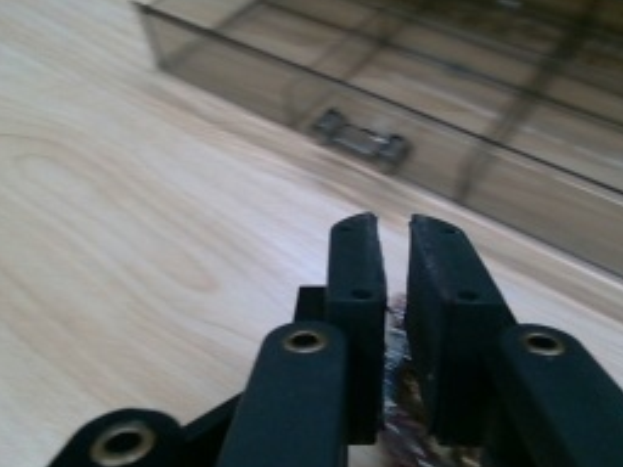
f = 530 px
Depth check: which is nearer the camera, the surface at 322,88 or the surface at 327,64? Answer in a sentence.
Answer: The surface at 322,88 is in front.
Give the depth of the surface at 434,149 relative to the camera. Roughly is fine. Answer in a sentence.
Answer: It's roughly 16 centimeters from the lens.
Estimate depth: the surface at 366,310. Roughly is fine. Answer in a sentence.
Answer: That's 8 centimeters.
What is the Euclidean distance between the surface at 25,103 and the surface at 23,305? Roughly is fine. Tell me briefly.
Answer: Straight line: 11 centimeters.
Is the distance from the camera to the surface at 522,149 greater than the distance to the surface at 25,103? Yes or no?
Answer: no
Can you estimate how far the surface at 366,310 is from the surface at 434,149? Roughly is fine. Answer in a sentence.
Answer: The distance is about 10 centimeters.
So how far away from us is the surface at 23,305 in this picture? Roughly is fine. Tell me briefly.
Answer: About 16 centimeters from the camera.
